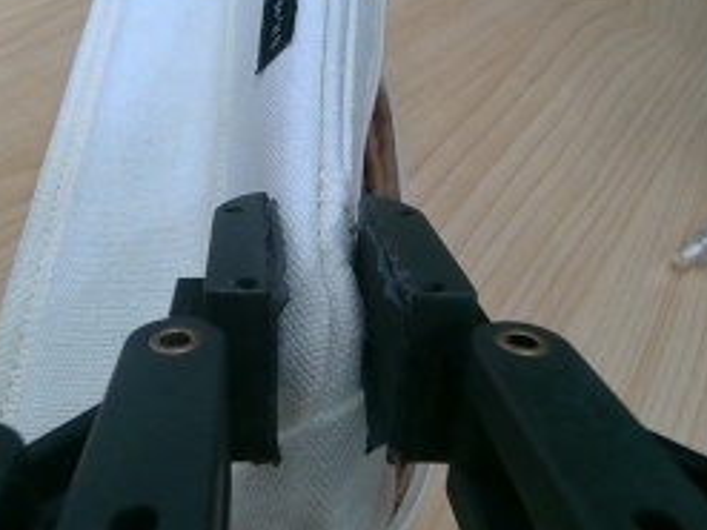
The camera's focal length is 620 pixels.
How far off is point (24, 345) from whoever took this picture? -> Its depth is about 16.1 cm.
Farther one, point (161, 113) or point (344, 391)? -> The farther one is point (161, 113).
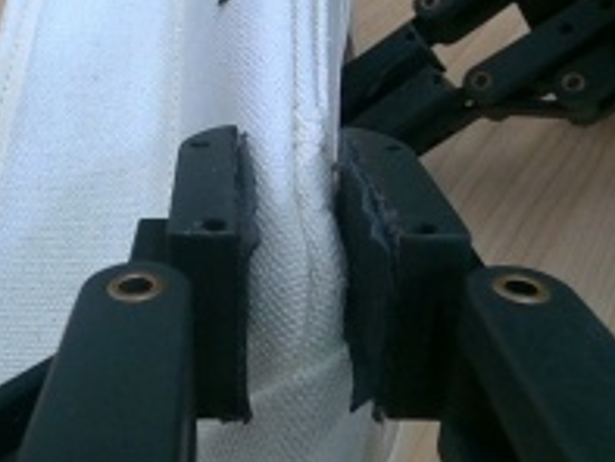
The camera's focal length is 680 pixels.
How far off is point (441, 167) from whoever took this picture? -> Its depth is about 23.5 cm.
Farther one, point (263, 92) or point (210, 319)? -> The farther one is point (263, 92).
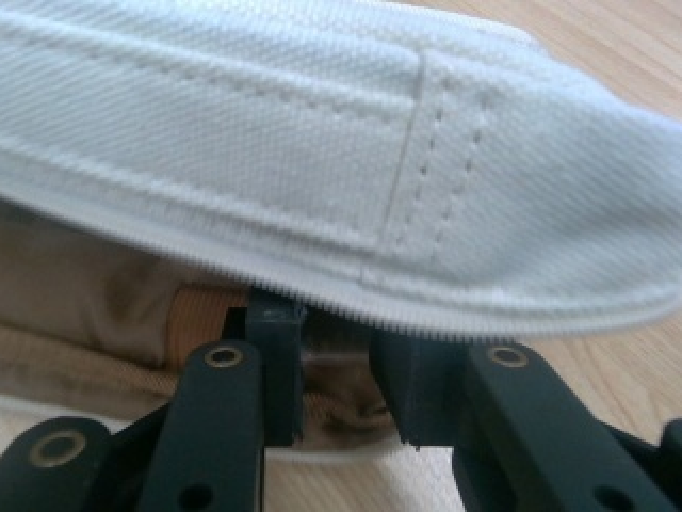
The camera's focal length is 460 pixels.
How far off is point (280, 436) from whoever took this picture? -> Its depth is about 7.9 cm.
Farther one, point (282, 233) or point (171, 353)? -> The farther one is point (171, 353).
